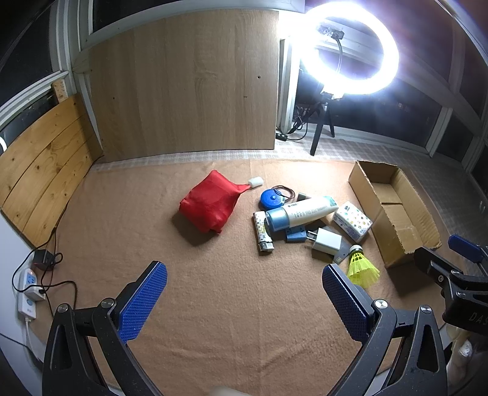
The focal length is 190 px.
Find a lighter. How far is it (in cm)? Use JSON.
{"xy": [264, 236], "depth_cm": 32.0}
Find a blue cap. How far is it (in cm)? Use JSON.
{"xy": [277, 220], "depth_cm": 31.7}
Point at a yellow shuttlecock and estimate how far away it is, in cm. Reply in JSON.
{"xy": [363, 268], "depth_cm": 23.1}
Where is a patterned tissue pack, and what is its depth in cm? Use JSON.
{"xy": [352, 219], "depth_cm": 32.0}
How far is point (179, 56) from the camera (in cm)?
33.7
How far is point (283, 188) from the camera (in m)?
0.41
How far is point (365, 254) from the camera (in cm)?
30.0
